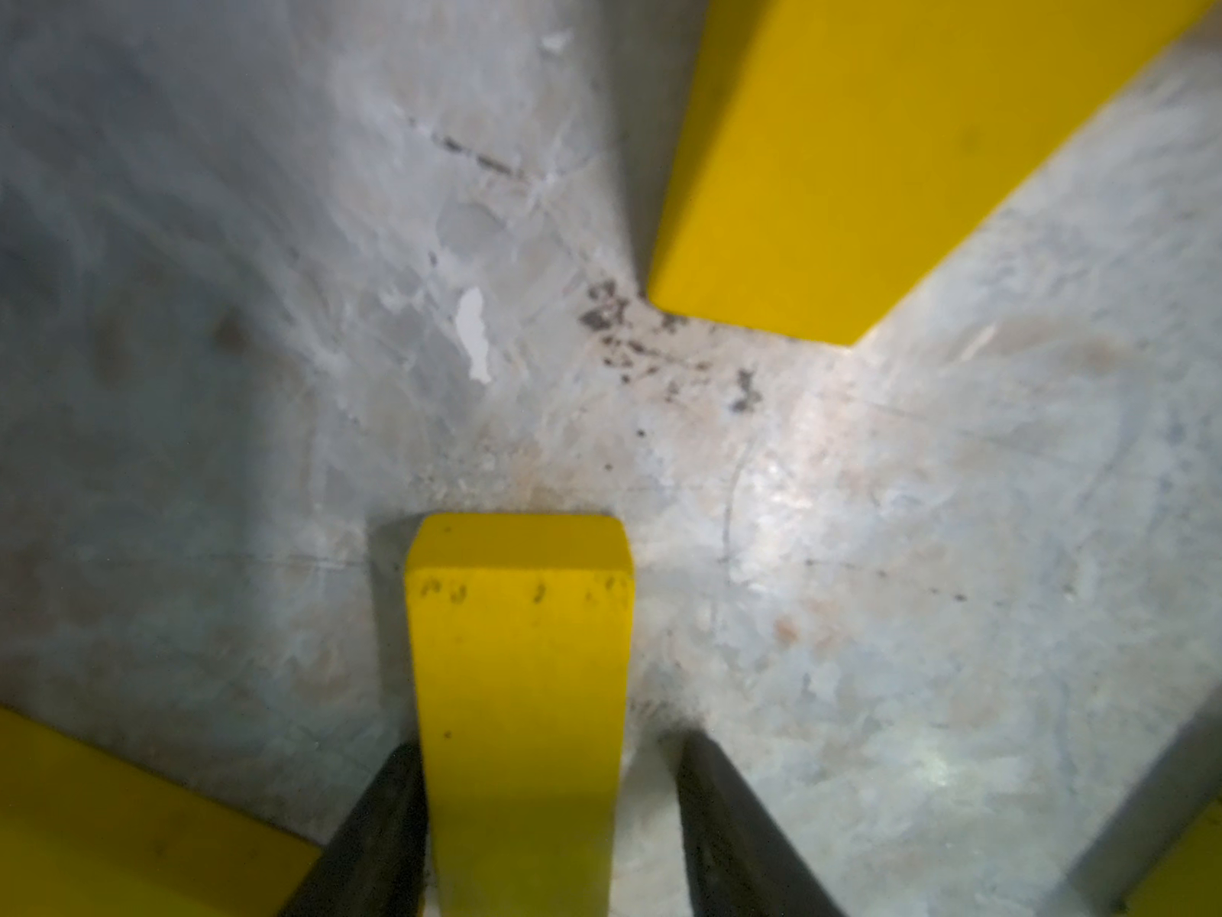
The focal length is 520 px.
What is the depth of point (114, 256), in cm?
6.7
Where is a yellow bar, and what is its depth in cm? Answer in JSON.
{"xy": [11, 826], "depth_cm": 8.3}
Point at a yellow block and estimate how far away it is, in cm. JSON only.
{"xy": [521, 587], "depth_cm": 6.5}
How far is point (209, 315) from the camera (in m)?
0.069
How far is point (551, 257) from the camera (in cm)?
6.6
